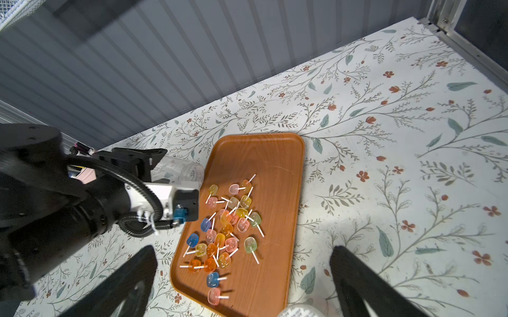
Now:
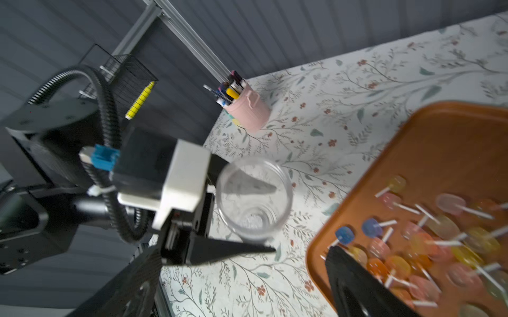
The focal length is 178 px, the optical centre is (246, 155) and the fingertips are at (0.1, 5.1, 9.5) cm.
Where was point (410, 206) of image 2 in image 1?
[220, 200]
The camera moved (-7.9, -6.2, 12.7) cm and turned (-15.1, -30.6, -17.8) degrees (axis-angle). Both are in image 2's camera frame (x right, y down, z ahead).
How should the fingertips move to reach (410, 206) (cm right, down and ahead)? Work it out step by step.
Same point in image 1: (220, 200)
Lens distortion: small
Corrected for the turn = (220, 200) rotated by (15.1, 30.6, 17.8) degrees = (311, 158)
Shift in x = 311 - 410 = -99 px
Pixels from centre = 311 - 246 = 65 px
Depth = (focal length * move right - pixels from centre * move ahead) / shift = (178 * (-7.9) - 65 * 12.7) / (-99) = (-1406.2 - 825.5) / (-99) = -2231.7 / (-99) = 22.5 cm
Right of the camera ≈ 20.9 cm
Down from the camera ≈ 6.1 cm
From the fingertips = (right, down, depth) - fingertips = (20.9, 6.1, 22.5) - (0.1, 5.1, 9.5) = (20.8, 1.0, 13.0) cm
Would closing now pinch that exact spot? no
